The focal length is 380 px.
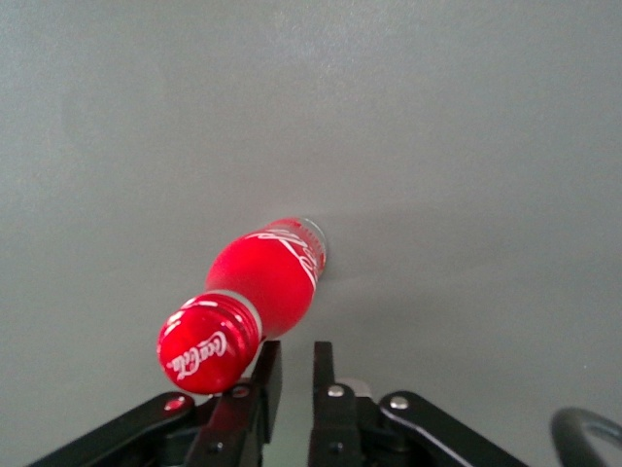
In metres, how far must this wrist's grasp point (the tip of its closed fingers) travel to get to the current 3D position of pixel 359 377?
0.170

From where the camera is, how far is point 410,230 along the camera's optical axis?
284 millimetres

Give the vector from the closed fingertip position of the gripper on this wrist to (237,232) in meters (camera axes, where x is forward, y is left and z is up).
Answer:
(0.135, 0.050, 0.055)

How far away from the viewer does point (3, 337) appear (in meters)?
0.313

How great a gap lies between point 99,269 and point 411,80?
281 millimetres

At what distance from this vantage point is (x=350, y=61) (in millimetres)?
266

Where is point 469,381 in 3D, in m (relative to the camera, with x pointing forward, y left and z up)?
(0.303, -0.126, -0.120)

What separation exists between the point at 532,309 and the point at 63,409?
400 mm

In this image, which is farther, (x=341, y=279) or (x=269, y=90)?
(x=341, y=279)

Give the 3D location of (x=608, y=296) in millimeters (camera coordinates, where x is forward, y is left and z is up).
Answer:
(286, -227, -48)

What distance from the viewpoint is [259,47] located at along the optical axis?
0.267 metres

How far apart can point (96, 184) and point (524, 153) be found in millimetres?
323

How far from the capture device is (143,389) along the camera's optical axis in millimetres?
316

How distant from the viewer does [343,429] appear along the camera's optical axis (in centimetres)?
8.6

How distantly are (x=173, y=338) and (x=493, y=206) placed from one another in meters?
0.249

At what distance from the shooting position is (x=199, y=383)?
0.108 meters

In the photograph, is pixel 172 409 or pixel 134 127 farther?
pixel 134 127

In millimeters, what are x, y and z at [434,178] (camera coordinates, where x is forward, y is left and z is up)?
(277, -88, 41)

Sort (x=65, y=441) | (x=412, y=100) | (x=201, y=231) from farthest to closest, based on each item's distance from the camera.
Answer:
(x=65, y=441) > (x=201, y=231) > (x=412, y=100)

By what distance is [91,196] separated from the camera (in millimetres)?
290

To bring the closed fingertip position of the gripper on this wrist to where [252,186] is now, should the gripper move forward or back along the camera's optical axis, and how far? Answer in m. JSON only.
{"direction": "forward", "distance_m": 0.129}

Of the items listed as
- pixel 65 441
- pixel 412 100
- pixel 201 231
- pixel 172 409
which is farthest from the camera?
pixel 65 441

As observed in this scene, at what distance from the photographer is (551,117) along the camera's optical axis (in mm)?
267

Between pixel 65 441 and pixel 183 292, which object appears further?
pixel 65 441

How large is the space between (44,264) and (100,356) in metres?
0.089

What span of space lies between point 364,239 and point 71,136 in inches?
9.33

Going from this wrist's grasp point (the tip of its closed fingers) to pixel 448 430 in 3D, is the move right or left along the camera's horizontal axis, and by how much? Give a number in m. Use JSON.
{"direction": "right", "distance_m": 0.042}
